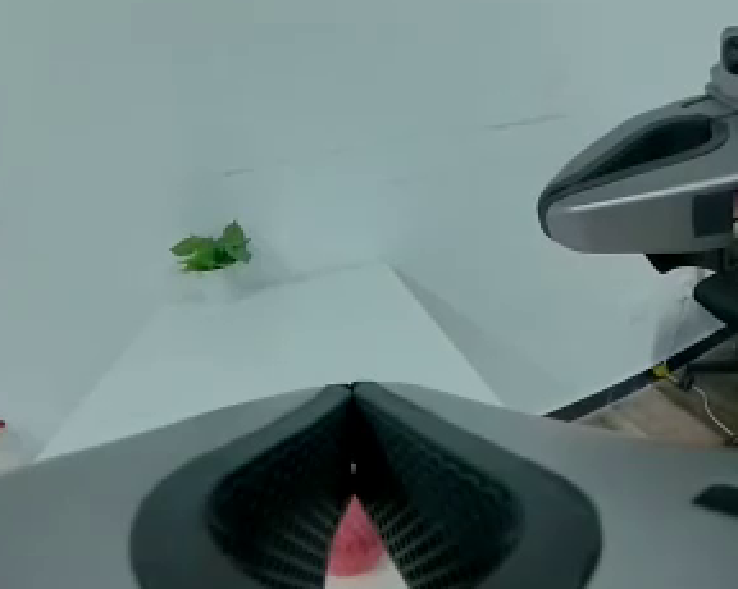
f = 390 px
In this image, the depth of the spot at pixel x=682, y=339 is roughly 1389 millimetres.
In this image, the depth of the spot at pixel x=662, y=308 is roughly 1307 millimetres.
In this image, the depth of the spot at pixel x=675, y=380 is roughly 1377 millimetres.
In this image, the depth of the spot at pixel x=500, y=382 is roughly 1259 millimetres.
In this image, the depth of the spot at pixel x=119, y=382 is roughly 597 millimetres.
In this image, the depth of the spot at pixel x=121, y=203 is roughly 871 millimetres.
